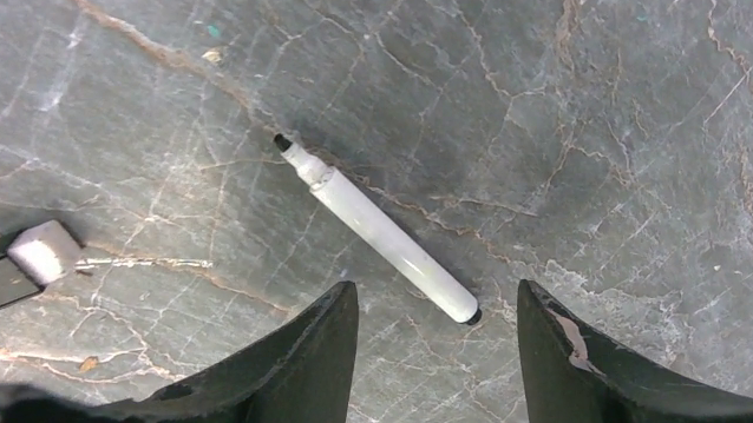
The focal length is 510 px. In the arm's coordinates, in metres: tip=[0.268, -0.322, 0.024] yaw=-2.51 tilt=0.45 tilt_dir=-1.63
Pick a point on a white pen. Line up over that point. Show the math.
White pen: at (338, 193)
Going straight down, the gripper lands at: (424, 274)
Offset right in the picture ≈ -0.023 m
Offset up in the picture ≈ 0.031 m
Picture right, in the arm's axes = (cos(yaw), sin(yaw)) = (cos(-2.51), sin(-2.51)) = (-0.807, -0.590)
Picture up, in the arm's axes = (-sin(yaw), cos(yaw)) = (0.590, -0.807)
Move = offset right × picture right + offset up × picture up = -0.023 × (-0.807, -0.590) + 0.031 × (0.590, -0.807) = (0.037, -0.011) m
Goal = tip + move = (0.268, -0.322) + (0.037, -0.011) = (0.305, -0.333) m
Distance to move = √(0.037² + (-0.011)²) = 0.039 m
Lined up to begin with (within 0.02 m)? 0.039 ≥ 0.02, so no
